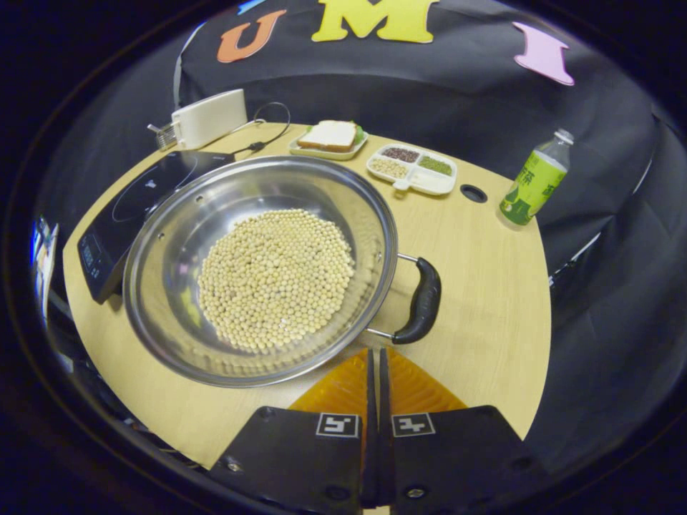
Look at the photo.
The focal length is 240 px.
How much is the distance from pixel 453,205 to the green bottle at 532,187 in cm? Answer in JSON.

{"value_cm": 14.0}

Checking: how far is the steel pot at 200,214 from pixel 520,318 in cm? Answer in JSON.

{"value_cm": 41.5}

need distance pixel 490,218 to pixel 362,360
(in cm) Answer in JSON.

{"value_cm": 34.1}

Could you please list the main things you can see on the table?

On the table there are a metal pan of pale round beans, a black cooktop, a sandwich on a plate, a divided tray of beans or grains, a bottle with a green label and a white box-shaped object.

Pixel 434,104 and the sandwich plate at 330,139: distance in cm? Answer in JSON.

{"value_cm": 33.8}

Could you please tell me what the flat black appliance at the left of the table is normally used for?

It looks like an electric cooktop, which is normally used for heating pots and pans to cook food.

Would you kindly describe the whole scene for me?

A light wooden table holds various food and kitchen items, with a large shiny pan in the most prominent spot. Dark fabric hangs behind the table, with colourful letters on it. The two jaws of a gripper reach in from the bottom of the view.

